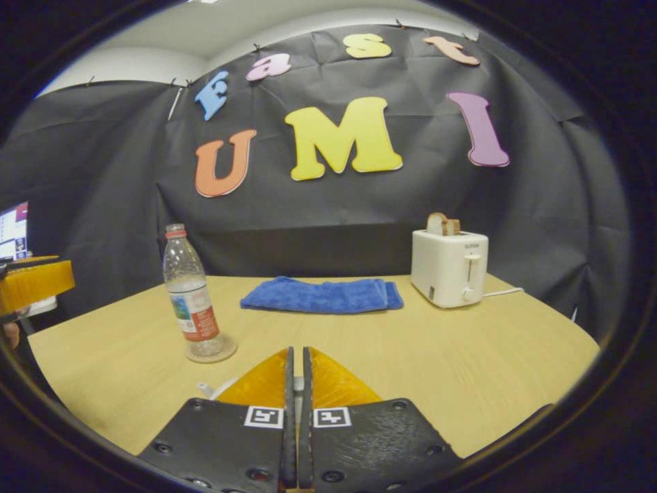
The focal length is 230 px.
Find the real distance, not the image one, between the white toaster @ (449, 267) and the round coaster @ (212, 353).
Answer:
Best guess: 46.7 cm.
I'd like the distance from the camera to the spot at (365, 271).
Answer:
I'd say 74.2 cm.
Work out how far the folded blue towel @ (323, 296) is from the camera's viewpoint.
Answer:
About 52.6 cm.
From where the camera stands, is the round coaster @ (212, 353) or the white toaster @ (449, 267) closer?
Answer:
The round coaster is closer to the camera.
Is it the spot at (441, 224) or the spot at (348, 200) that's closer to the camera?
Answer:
The spot at (441, 224), it seems.
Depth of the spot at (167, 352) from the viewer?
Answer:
Roughly 27.0 cm.
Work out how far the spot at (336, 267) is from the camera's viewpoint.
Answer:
The depth is 76.1 cm.
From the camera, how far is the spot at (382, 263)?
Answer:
71.9 cm from the camera.
